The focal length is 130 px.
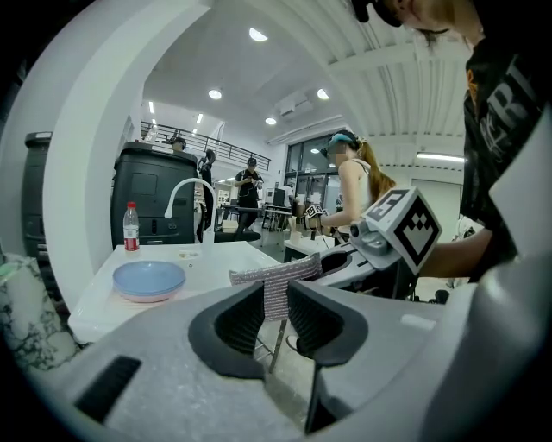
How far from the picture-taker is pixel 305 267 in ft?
0.505

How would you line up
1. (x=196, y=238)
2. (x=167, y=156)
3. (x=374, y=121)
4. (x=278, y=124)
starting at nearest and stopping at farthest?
(x=167, y=156) < (x=196, y=238) < (x=374, y=121) < (x=278, y=124)

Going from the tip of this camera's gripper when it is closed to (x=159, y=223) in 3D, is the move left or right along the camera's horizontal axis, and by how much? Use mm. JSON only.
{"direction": "left", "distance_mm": 734}

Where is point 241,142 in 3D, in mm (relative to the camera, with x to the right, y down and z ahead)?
(-1691, -3657, 5582)

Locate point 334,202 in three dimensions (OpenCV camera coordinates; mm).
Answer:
(2235, -664, 4796)

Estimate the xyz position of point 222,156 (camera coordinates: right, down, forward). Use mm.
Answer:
(-2455, -2837, 5300)

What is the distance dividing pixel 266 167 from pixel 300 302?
23.795 ft

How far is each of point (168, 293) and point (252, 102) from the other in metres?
6.128

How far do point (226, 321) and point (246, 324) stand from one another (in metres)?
0.026

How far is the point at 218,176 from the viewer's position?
5.437 meters

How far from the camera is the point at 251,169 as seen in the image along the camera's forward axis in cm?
239.2

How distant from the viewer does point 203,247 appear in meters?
0.591

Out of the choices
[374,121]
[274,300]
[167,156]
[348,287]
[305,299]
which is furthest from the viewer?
[374,121]

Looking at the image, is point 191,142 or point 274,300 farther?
point 191,142

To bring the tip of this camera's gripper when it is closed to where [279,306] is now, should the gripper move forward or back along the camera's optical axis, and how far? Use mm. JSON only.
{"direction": "forward", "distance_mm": 40}

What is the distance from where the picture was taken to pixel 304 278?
0.152m

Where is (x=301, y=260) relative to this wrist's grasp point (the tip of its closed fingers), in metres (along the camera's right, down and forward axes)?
(0.023, -0.002, 0.048)

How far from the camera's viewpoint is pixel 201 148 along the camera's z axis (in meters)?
4.672

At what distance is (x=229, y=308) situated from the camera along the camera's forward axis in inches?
2.58

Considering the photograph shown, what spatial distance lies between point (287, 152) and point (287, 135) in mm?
857

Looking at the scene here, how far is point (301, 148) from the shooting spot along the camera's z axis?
18.755 ft

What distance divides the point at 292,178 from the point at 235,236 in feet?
18.249

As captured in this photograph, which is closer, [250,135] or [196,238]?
[196,238]

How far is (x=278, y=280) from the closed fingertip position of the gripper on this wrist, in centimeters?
4.8

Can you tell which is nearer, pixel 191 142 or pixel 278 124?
pixel 191 142

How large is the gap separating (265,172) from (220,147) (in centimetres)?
253.7

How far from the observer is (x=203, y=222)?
3.576 feet
